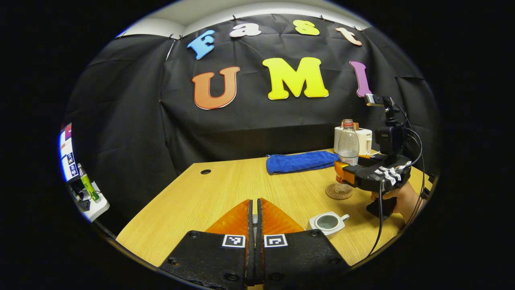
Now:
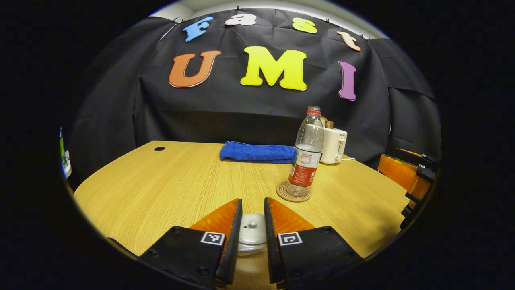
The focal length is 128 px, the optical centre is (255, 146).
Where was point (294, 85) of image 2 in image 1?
[318, 93]
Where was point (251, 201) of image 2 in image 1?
[311, 207]
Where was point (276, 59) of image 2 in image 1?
[295, 69]
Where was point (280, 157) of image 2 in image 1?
[320, 164]
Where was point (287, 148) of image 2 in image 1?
[323, 154]
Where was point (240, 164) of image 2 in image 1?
[288, 175]
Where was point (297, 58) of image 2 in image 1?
[313, 65]
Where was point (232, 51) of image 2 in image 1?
[251, 66]
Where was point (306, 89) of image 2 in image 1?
[329, 95]
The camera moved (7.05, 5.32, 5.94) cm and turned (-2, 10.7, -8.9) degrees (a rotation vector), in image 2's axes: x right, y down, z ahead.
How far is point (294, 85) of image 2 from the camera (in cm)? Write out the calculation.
Match in image 1: (318, 93)
Lens distortion: too large to triangulate
Depth by eye ≈ 56.3 cm
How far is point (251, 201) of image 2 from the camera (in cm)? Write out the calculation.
Match in image 1: (311, 207)
Lens distortion: too large to triangulate
Depth by eye ≈ 24.2 cm
